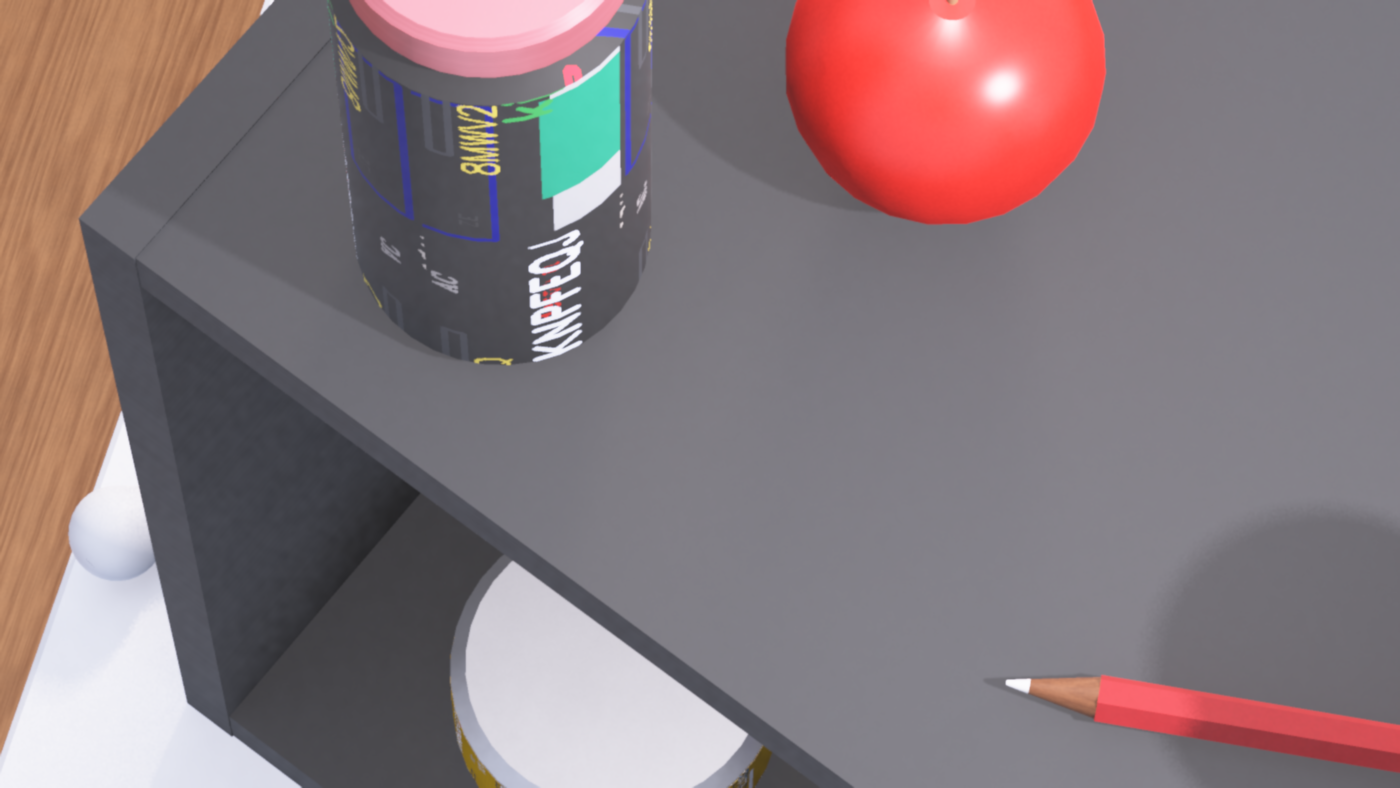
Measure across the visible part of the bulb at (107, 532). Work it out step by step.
Real span ≈ 2.4 cm
Endpoints: (98, 489), (118, 580)
Span in pixels = √((118 − 98)² + (580 − 489)²) = 93 px
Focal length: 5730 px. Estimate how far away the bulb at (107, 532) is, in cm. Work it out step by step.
Depth = focal length × real span / span in pixels = 5730 × 2.4 / 93 = 147.9 cm
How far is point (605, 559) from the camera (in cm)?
118.6
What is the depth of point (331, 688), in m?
1.490
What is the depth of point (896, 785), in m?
1.168
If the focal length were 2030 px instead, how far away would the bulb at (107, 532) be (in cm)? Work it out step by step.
Depth = focal length × real span / span in pixels = 2030 × 2.4 / 93 = 52.4 cm
